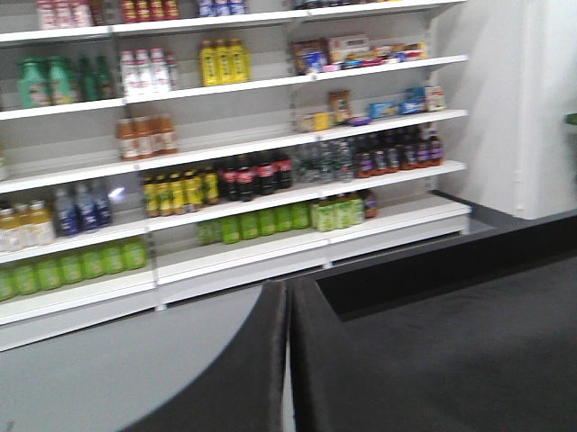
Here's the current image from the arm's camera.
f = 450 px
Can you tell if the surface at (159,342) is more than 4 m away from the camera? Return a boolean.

false

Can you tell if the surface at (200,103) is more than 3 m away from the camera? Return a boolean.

false

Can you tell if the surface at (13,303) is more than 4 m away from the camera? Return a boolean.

false

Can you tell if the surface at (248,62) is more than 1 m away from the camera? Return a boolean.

true

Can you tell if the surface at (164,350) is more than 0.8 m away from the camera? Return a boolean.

true

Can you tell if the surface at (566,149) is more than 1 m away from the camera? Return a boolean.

true

